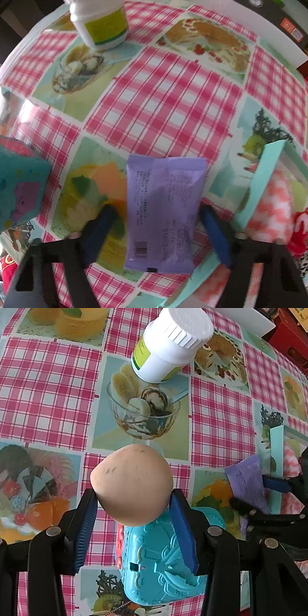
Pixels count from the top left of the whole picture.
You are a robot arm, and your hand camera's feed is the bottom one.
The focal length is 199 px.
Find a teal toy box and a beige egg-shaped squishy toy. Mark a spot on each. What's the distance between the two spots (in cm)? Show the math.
Teal toy box: at (158, 563), depth ≈ 11.6 cm
Beige egg-shaped squishy toy: at (132, 480), depth ≈ 10.3 cm
Offset in the image plane ≈ 6.5 cm
Depth offset = 11.6 - 10.3 = 1.3 cm
Distance = √(offset in the image plane² + depth offset²) = √(6.5² + 1.3²) = 6.6 cm
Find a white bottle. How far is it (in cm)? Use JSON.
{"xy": [171, 340], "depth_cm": 15.4}
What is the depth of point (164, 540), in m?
0.120
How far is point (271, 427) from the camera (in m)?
0.288
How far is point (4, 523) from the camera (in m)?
0.159
